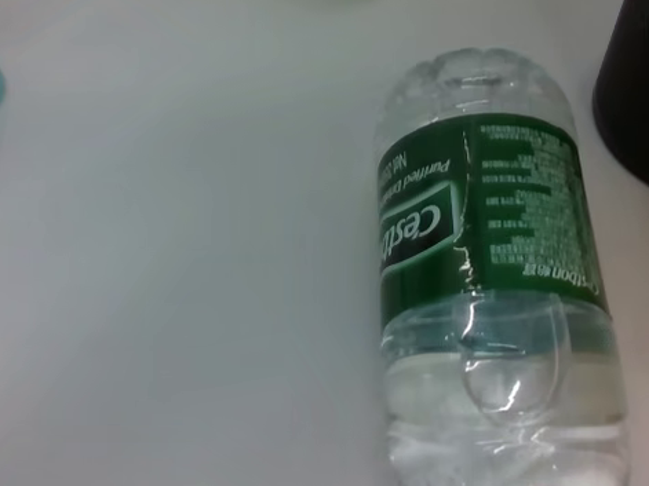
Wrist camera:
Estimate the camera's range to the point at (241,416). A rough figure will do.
About 10 inches.
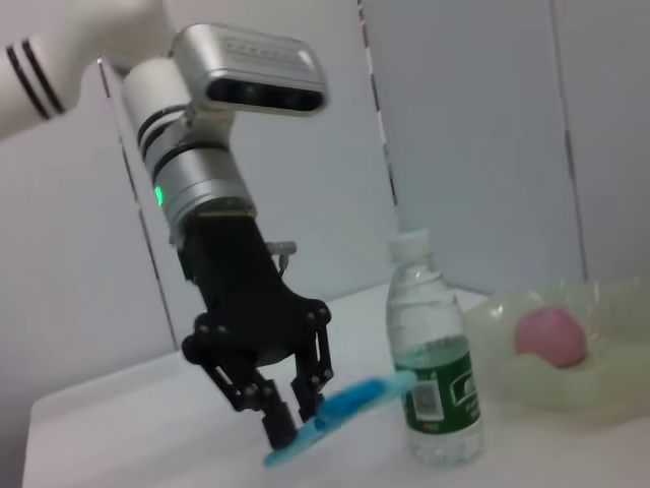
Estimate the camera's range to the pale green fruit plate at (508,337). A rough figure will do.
About 25 inches.
